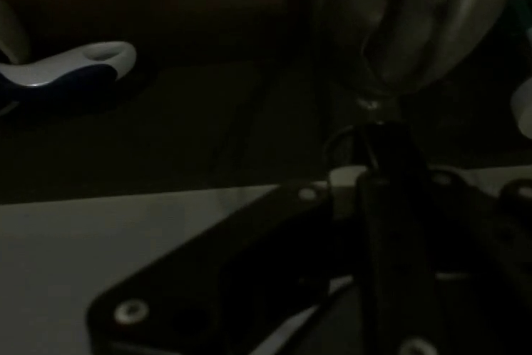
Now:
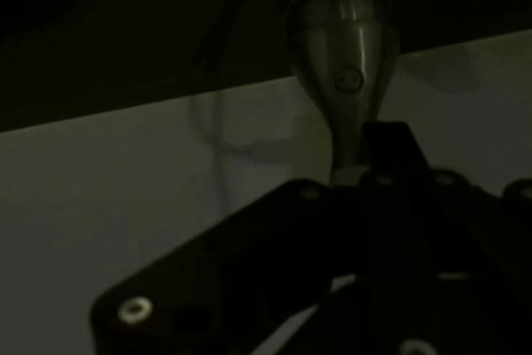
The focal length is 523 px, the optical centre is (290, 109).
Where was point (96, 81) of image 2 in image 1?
[147, 164]
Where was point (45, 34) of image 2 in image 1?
[109, 118]
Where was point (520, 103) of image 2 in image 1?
hidden
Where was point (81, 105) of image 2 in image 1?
[131, 185]
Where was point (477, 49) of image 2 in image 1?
[489, 177]
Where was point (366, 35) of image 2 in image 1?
hidden
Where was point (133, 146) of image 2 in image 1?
[172, 228]
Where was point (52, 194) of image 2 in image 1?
[95, 264]
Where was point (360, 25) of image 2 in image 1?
hidden
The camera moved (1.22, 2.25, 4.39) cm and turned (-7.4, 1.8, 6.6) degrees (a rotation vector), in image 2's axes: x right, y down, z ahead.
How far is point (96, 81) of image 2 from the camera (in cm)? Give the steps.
Same point in image 1: (147, 164)
Lens distortion: small
With the camera's turn undone = (147, 164) rotated by (7.4, -1.8, -6.6) degrees = (134, 114)
Parallax in x = 134 - 96 = 38 px
Pixels from centre = 134 - 290 = -156 px
Depth = (focal length * move right - pixels from centre * move ahead) / parallax = (523 * 1.22 - (-156) * 4.39) / 38 = (638.06 - (-684.84)) / 38 = 1322.9 / 38 = 34.8 cm
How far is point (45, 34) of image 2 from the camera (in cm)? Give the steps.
Same point in image 1: (109, 118)
Lens distortion: small
With the camera's turn undone = (109, 118) rotated by (7.4, -1.8, -6.6) degrees = (88, 72)
Parallax in x = 88 - 45 = 43 px
Pixels from centre = 88 - 290 = -202 px
Depth = (focal length * move right - pixels from centre * move ahead) / parallax = (523 * 1.22 - (-202) * 4.39) / 43 = (638.06 - (-886.78)) / 43 = 1524.84 / 43 = 35.5 cm
